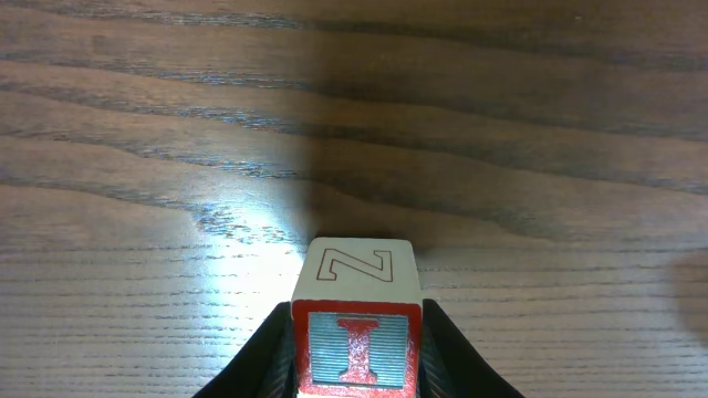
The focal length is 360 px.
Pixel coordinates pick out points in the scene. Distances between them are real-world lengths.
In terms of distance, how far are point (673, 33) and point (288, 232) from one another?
0.119 m

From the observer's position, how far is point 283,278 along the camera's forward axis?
115mm

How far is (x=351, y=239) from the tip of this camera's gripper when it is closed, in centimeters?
2.6

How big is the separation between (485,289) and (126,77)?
0.405ft

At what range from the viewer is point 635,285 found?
11.6 cm

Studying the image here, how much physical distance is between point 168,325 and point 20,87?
0.269 feet

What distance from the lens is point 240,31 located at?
9.4cm

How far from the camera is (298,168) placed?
4.11 inches

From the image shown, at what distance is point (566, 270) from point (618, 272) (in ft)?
0.057

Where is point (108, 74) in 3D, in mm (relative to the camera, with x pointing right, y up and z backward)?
(-66, 33, -97)

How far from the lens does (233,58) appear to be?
96 millimetres

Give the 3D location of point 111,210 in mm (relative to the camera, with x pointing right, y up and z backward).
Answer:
(-73, -4, -108)

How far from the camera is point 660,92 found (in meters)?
0.099

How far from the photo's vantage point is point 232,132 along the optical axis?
0.333 ft

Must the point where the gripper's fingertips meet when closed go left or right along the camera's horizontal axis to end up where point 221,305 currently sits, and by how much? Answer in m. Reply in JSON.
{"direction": "left", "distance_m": 0.042}

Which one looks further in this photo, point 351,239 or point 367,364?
point 351,239

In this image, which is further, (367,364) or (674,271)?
(674,271)

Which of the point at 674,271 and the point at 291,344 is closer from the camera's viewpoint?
the point at 291,344

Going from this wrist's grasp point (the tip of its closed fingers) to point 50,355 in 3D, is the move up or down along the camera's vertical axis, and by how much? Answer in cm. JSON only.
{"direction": "down", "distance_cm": 2.0}

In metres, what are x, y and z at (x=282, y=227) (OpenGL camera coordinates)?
(-0.021, -0.009, -0.110)

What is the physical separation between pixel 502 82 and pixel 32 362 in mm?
178

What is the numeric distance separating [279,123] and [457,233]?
63 millimetres

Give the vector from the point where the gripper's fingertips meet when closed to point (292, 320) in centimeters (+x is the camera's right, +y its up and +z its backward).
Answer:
(-1.3, 0.6, 1.1)

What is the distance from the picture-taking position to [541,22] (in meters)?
0.094

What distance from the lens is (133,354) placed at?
0.404 ft
